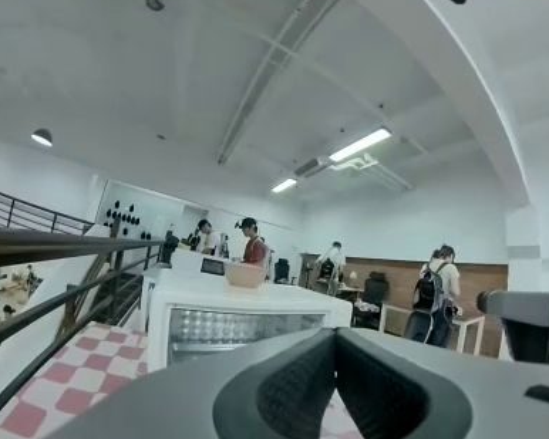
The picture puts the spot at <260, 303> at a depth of 39 cm.
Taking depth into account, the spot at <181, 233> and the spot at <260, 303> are 589 cm apart.
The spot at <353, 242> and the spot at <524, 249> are 326 cm apart.
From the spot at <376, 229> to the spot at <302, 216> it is 283 cm.
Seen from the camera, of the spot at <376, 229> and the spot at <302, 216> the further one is the spot at <302, 216>.
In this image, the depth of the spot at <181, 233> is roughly 575 cm.
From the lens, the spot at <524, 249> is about 143 cm away.
